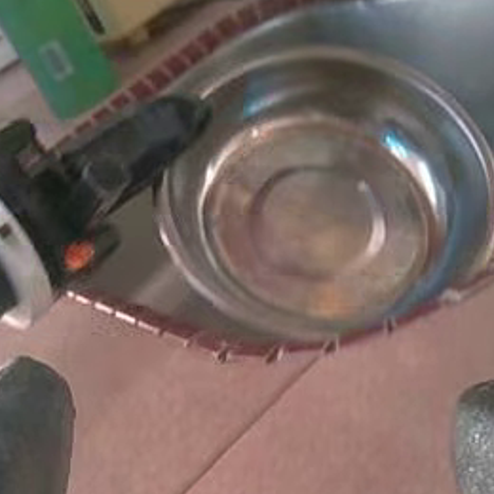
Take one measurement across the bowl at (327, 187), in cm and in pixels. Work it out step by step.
Actual size: about 13.1 cm
Edges: (164, 238), (483, 139)
Apparent size = sqrt((483 - 164)^2 + (238 - 139)^2) = 334 px
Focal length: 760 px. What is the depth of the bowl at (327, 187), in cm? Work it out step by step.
Depth = focal length * actual size / apparent size = 760 * 13.1 / 334 = 29.8 cm
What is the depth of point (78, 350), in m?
0.331
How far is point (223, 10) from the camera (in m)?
0.647
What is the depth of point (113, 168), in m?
0.285
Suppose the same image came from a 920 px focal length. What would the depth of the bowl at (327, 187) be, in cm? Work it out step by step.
Depth = focal length * actual size / apparent size = 920 * 13.1 / 334 = 36.1 cm
